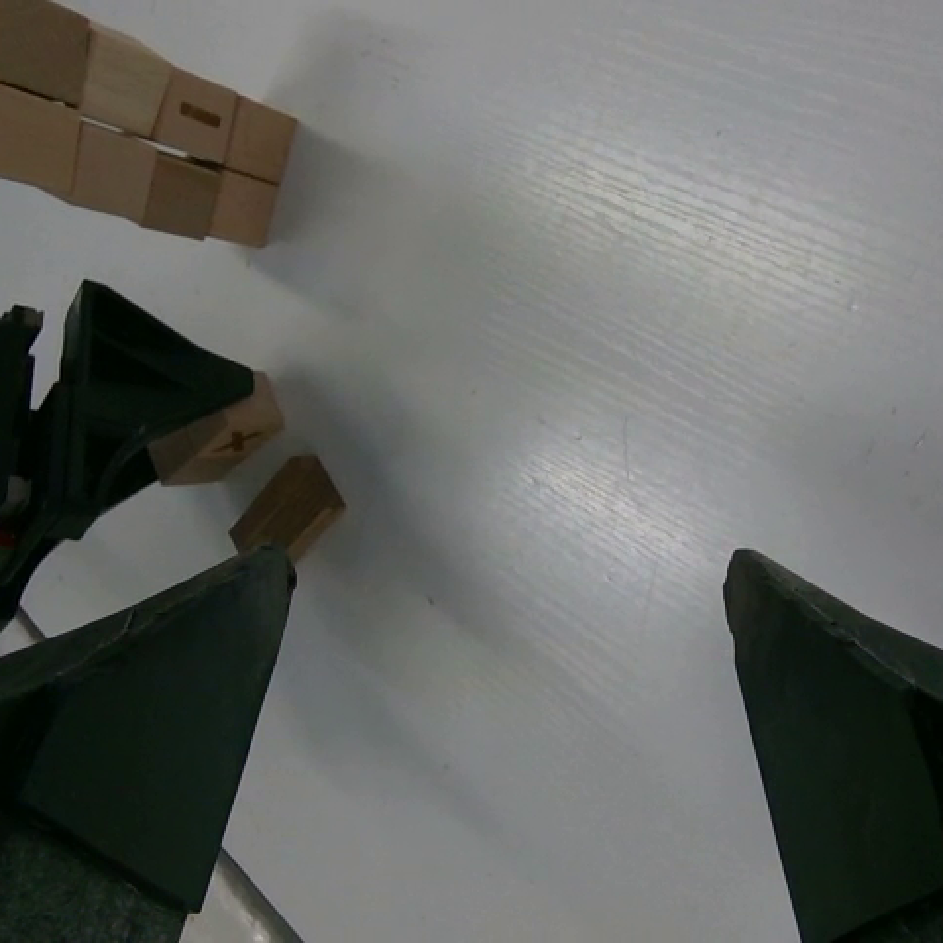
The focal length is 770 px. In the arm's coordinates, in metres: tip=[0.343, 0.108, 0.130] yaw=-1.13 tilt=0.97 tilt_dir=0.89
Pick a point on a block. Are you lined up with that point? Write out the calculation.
Block: pixel (2, 132)
Where the gripper would land if lowered straight down: (716, 514)
Gap right in the image ≈ -0.207 m
Gap up in the image ≈ 0.126 m
Image right, in the arm's axes = (cos(yaw), sin(yaw)) = (cos(-1.13), sin(-1.13)) = (0.427, -0.904)
Image up, in the arm's axes = (-sin(yaw), cos(yaw)) = (0.904, 0.427)
Move = gap right · image right + gap up · image up = -0.207 · (0.427, -0.904) + 0.126 · (0.904, 0.427) = (0.026, 0.241) m
Target = tip + move = (0.343, 0.108) + (0.026, 0.241) = (0.369, 0.349) m
Length of the move = √(0.026² + 0.241²) = 0.242 m
Lined up (within 0.02 m)? 0.242 ≥ 0.02, so no
